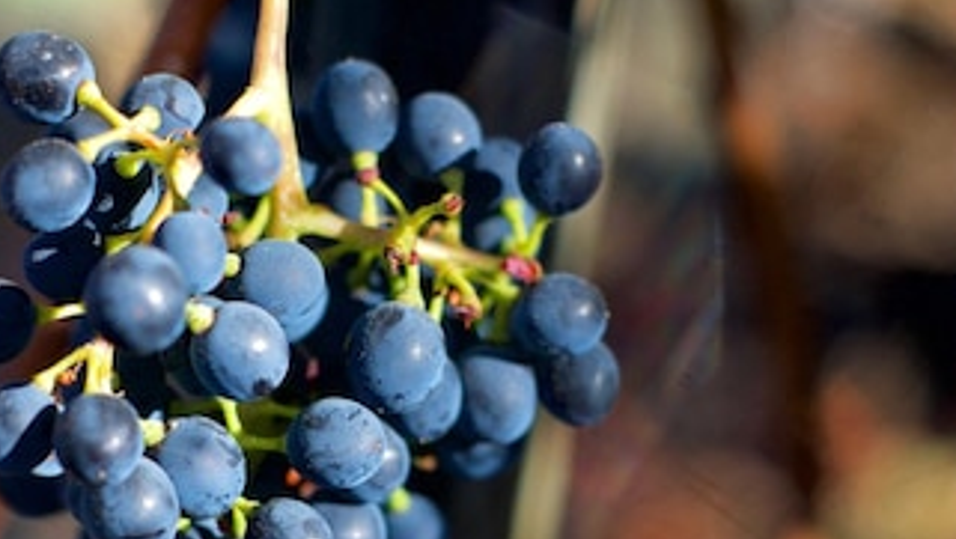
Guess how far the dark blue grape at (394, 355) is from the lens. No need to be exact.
13 inches.
